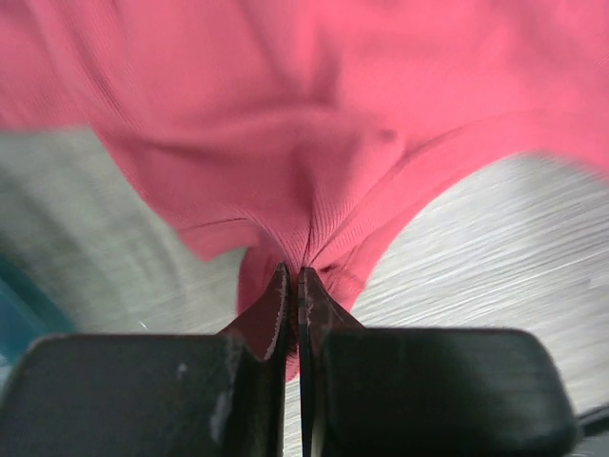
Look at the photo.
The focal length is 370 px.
proximity winner point column 84, row 51 vs point column 33, row 149 = Point column 84, row 51
point column 326, row 124 depth from viewpoint = 18.3 cm
farther object (point column 542, row 302 | point column 181, row 437) = Point column 542, row 302
point column 575, row 266 depth estimate = 23.3 cm
point column 14, row 96 z distance from camera = 17.2 cm
